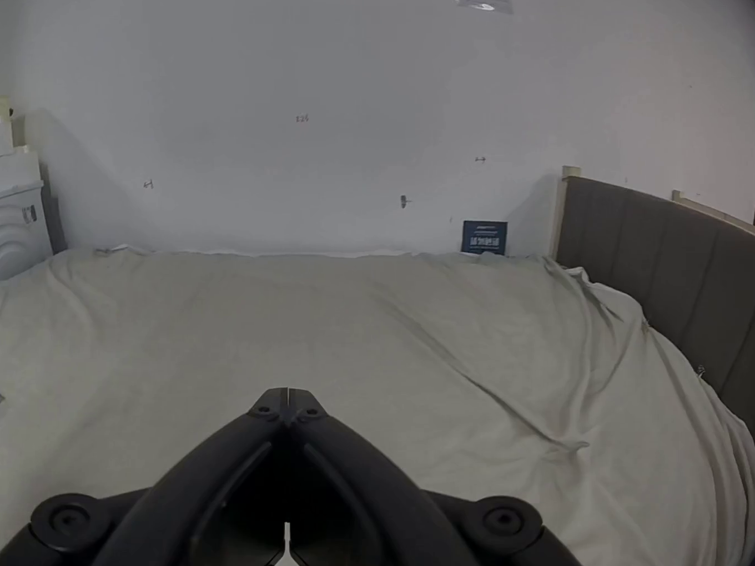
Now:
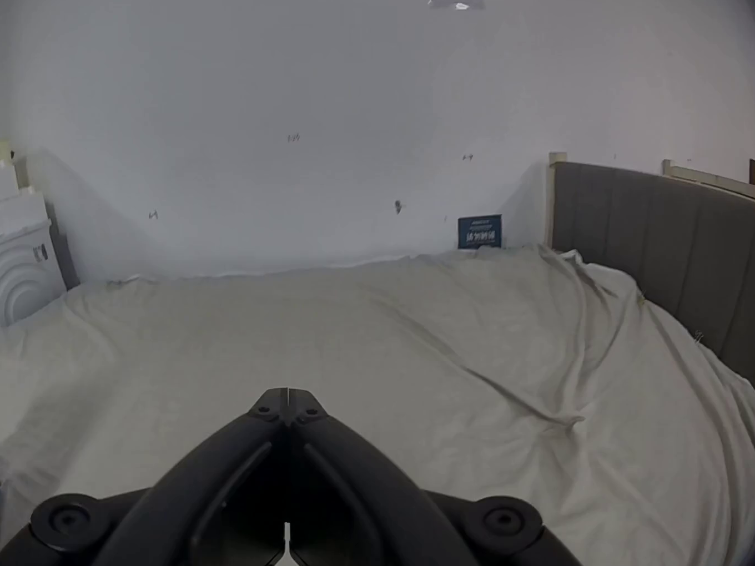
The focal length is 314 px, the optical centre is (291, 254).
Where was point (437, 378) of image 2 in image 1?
[437, 385]
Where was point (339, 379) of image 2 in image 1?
[332, 377]
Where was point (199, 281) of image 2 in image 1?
[190, 257]
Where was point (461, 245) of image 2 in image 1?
[464, 248]
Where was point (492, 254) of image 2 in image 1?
[496, 262]
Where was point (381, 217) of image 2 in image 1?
[385, 210]
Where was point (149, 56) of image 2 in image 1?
[163, 20]
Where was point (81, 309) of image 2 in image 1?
[65, 276]
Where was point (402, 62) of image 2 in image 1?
[424, 55]
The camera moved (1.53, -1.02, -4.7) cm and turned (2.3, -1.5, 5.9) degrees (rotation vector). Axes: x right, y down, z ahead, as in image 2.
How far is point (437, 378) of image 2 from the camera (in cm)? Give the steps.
Match in image 1: (437, 385)
Lens distortion: too large to triangulate
Estimated depth ≈ 45.2 cm
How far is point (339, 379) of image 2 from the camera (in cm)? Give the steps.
Match in image 1: (332, 377)
Lens distortion: too large to triangulate
Estimated depth ≈ 50.2 cm
